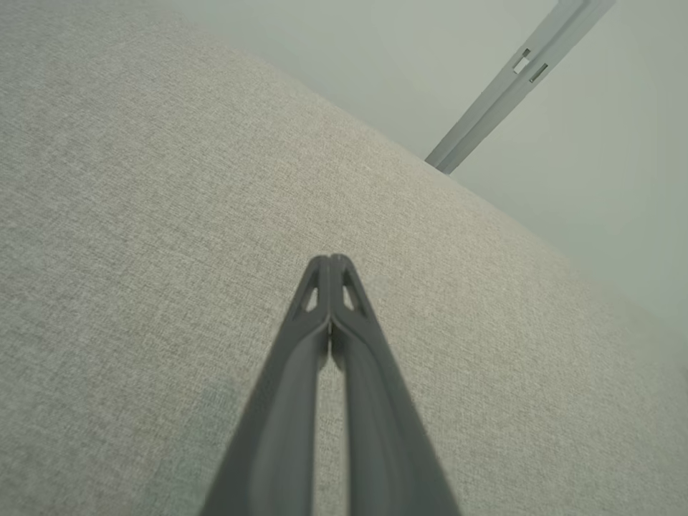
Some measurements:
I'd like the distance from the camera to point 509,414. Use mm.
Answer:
roughly 216 mm
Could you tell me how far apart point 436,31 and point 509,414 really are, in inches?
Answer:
roughly 22 in
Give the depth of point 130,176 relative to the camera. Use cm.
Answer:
roughly 17 cm
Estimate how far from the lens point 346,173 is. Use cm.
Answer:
roughly 28 cm
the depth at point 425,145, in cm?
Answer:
roughly 71 cm
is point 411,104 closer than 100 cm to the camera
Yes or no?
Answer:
yes
